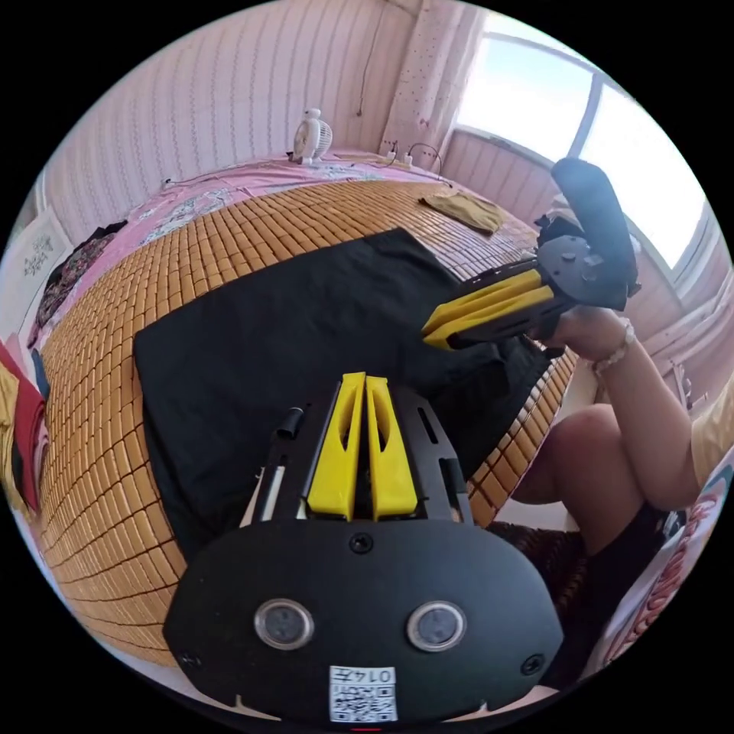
Camera-to-pixel 267,495 range in millimetres? Number only.
61
How distant is pixel 267,495 from pixel 440,395 in millimetres? Number only.
227
Need the farther of pixel 298,393 and pixel 445,224 from the camera.
pixel 445,224
Find the depth of pixel 208,521. [millimetres] Number only.
148
How far would I have to move to get from pixel 316,224 to pixel 398,309 in a straight line in millimetres? Number only.
338
